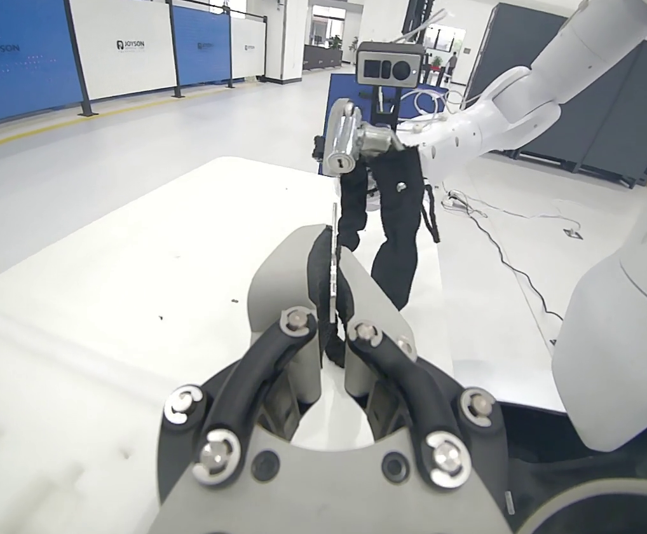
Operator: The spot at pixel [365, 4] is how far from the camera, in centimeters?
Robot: 556.3 centimeters
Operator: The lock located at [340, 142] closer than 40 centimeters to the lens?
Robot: Yep
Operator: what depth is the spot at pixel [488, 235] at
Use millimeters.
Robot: 2030 millimeters
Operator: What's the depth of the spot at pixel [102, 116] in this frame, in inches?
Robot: 112.0 inches
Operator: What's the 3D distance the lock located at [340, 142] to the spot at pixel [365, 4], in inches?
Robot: 293.6 inches
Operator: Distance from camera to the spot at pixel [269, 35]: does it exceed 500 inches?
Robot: Nope
